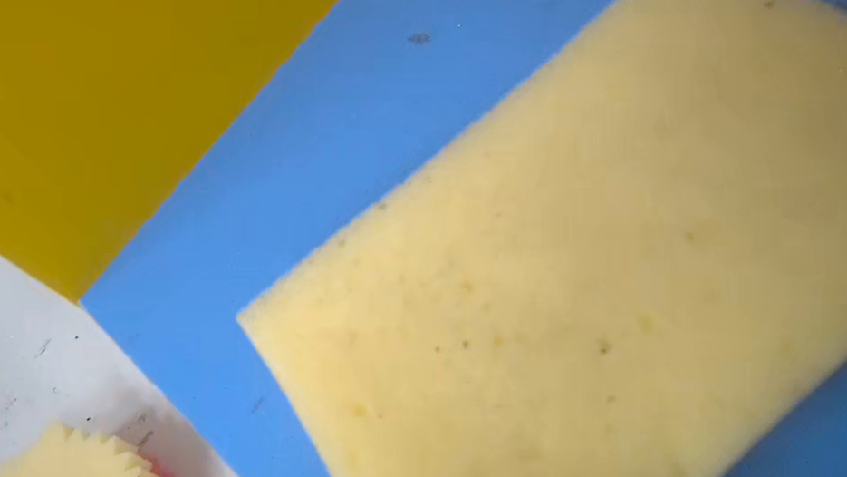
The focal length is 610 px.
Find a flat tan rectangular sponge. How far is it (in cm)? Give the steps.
Pixel: (671, 309)
Endpoints: (509, 95), (781, 418)
Apparent size = √((781 − 509)² + (418 − 95)²) = 422 px
Real size ≈ 7.7 cm
Depth = focal length × real size / apparent size = 610 × 7.7 / 422 = 11.1 cm
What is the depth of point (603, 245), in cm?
11.2
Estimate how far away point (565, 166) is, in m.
0.121
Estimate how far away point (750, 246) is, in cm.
10.4
